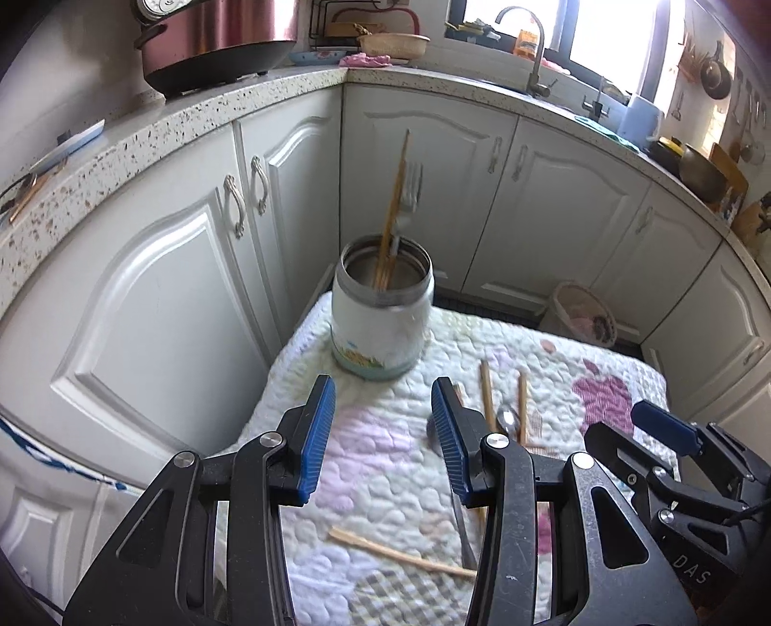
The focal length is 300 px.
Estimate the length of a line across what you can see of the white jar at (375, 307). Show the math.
Physical size: about 9.1 cm
Edge pixels: (331, 302), (430, 314)
Apparent size = sqrt((430 - 331)^2 + (314 - 302)^2) = 100 px
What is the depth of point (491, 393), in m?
0.312
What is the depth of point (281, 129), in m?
0.435
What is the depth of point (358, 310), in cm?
24.9
